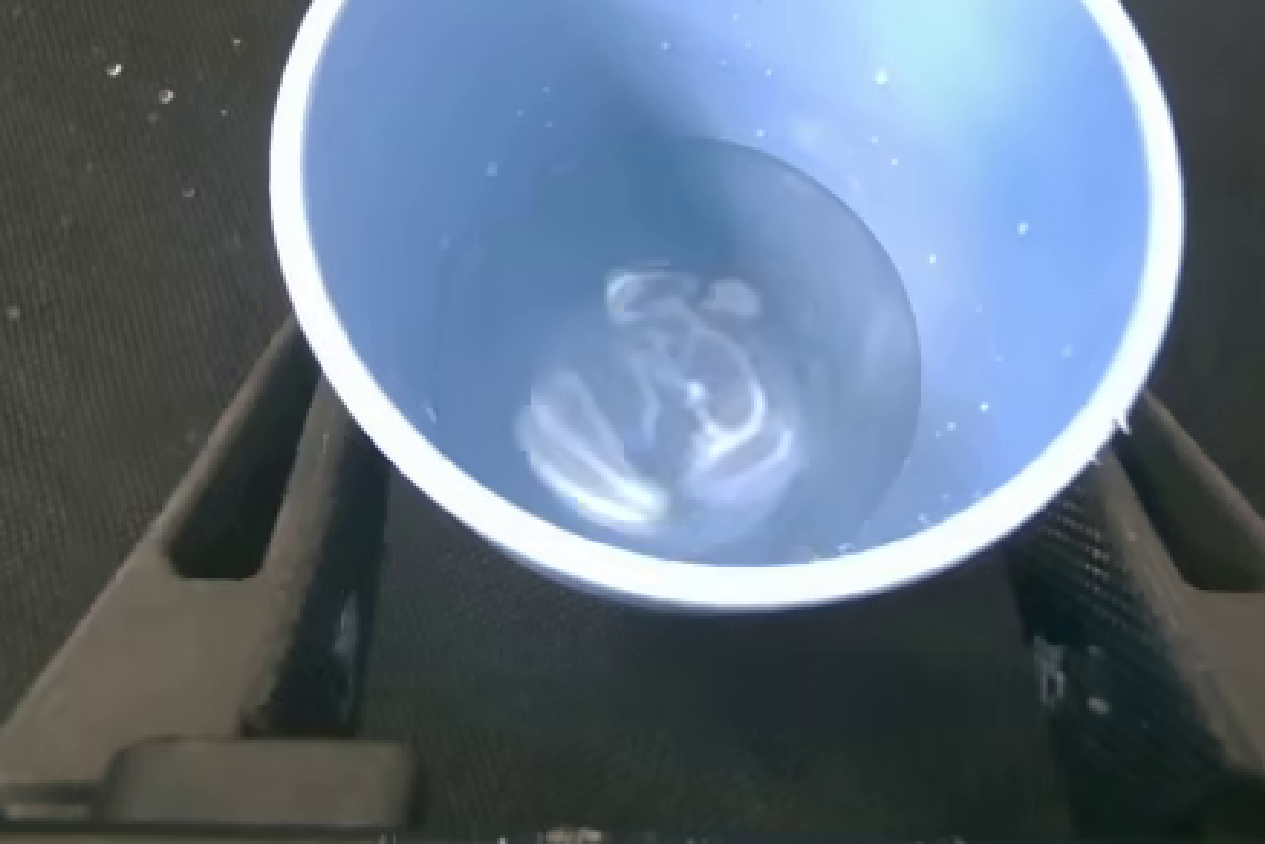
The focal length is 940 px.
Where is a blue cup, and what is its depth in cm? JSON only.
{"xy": [729, 177], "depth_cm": 14.1}
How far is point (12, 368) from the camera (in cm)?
17.9
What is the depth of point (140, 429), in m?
0.175
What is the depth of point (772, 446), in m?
0.147
